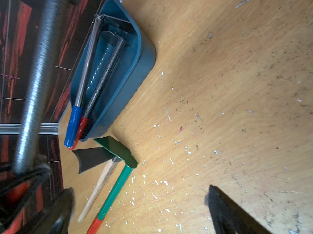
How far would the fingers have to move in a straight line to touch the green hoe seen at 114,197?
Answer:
approximately 34.9 centimetres
